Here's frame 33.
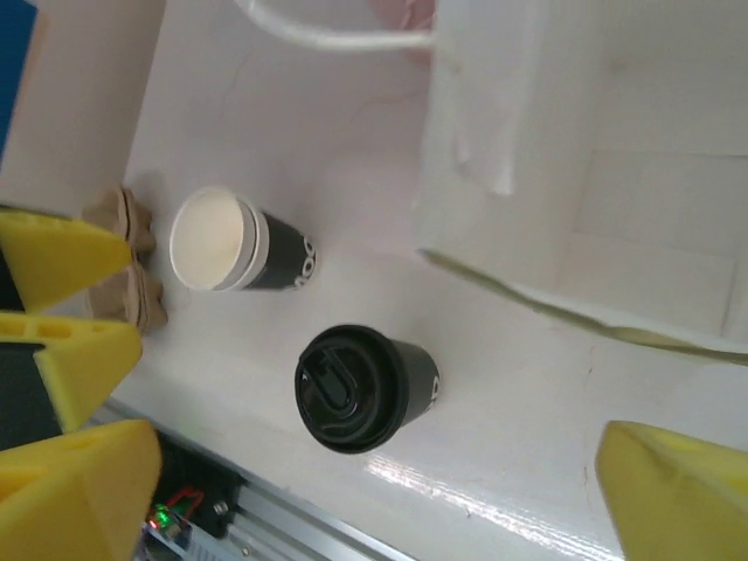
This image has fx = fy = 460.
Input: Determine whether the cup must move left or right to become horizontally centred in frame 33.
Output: right
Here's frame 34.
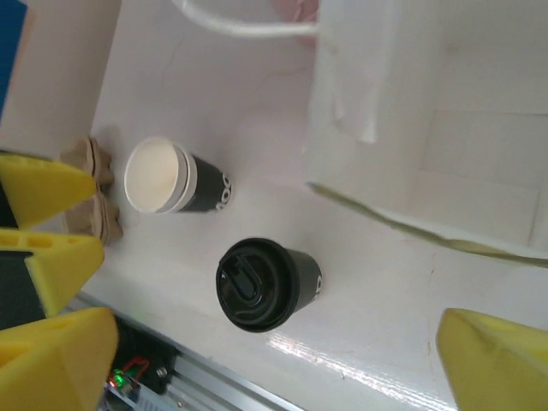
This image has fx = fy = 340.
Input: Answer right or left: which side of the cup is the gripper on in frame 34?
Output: right
